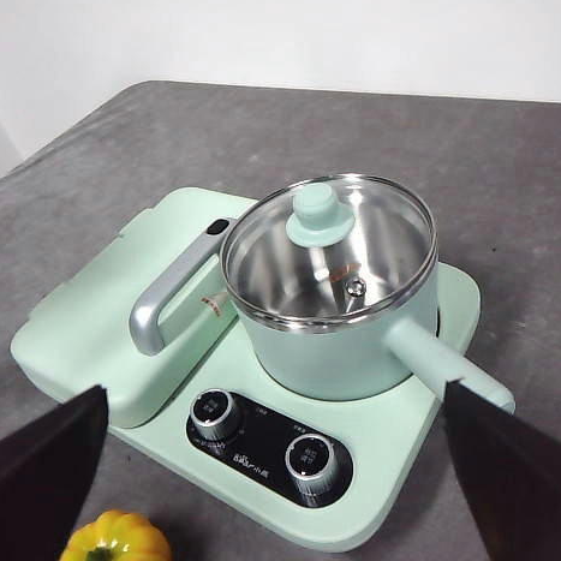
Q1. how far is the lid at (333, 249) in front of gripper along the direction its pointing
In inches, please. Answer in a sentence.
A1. Depth-wise, along the approach, the lid at (333, 249) lies in front of the fingers by 10.0 in.

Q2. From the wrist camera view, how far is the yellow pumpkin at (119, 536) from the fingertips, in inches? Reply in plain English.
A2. Straight-line range from the fingertips to the yellow pumpkin at (119, 536): 12.0 in.

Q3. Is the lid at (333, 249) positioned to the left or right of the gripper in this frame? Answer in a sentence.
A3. With the gripper as reference, the lid at (333, 249) sits to the right.

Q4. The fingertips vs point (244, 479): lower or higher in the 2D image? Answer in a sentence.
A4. The fingertips are higher in the 2D image.

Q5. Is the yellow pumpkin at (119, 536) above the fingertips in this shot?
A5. No.

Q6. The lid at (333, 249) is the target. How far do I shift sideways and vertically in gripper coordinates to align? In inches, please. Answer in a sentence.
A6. The alignment correction needed for the lid at (333, 249) in the gripper's frame is 1.6 in right and 2.0 in down.

